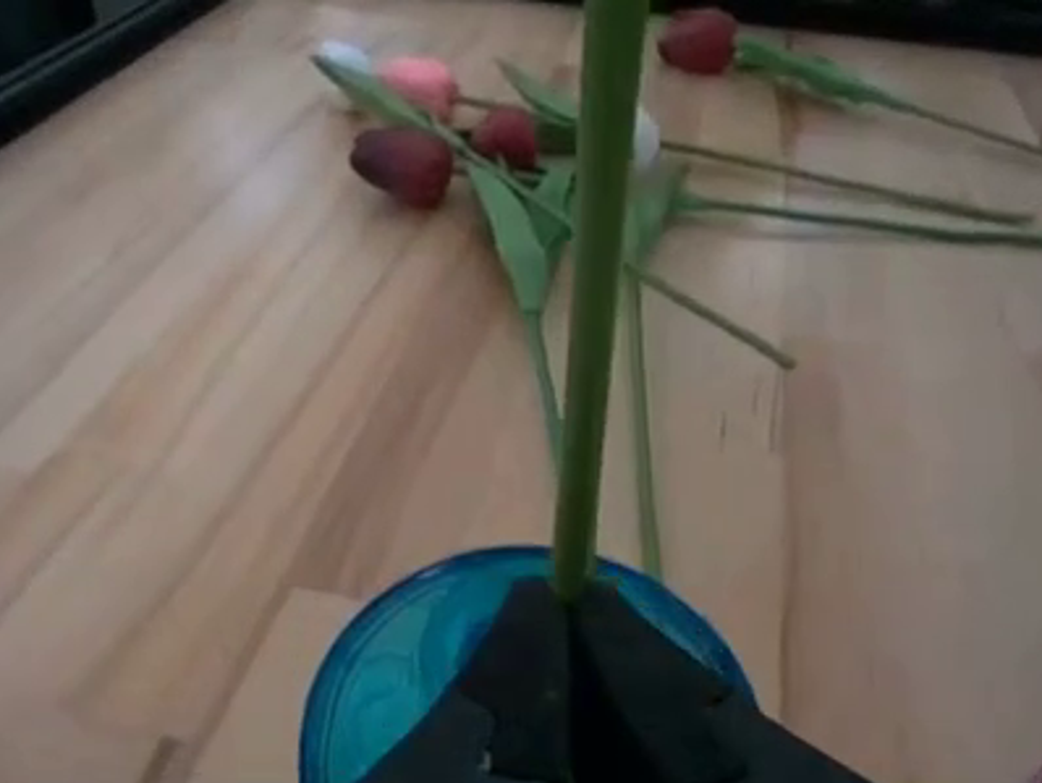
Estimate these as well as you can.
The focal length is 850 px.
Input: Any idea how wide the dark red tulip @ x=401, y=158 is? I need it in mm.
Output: I'd put it at 30mm.
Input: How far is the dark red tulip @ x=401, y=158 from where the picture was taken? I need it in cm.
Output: Its depth is about 37.7cm.
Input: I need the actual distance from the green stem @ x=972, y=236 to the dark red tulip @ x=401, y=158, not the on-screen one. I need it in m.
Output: Looks like 0.265m.
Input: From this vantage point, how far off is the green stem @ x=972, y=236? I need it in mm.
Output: It's roughly 390mm from the lens.
